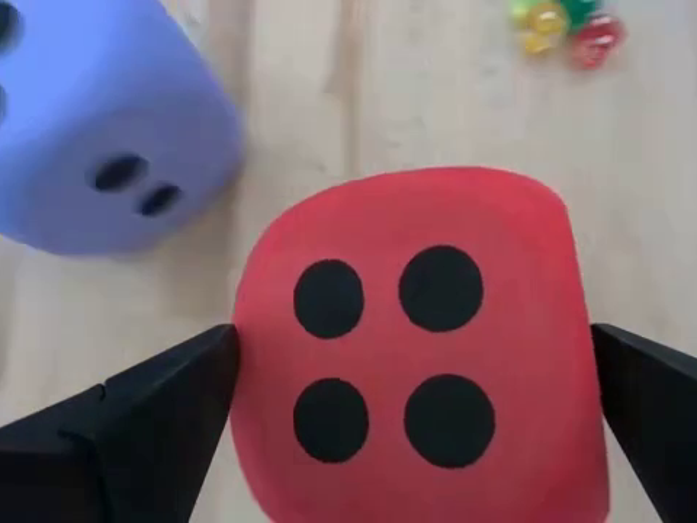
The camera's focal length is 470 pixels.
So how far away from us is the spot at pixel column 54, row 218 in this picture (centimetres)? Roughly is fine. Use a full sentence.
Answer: In camera coordinates, the spot at pixel column 54, row 218 has a depth of 15 cm.
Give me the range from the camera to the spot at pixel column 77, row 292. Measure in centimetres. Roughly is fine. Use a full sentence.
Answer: In camera coordinates, the spot at pixel column 77, row 292 has a depth of 19 cm.
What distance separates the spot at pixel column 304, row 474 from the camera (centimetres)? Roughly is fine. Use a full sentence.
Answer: Relative to the camera, the spot at pixel column 304, row 474 sits at a depth of 9 cm.
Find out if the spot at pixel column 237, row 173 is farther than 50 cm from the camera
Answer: no
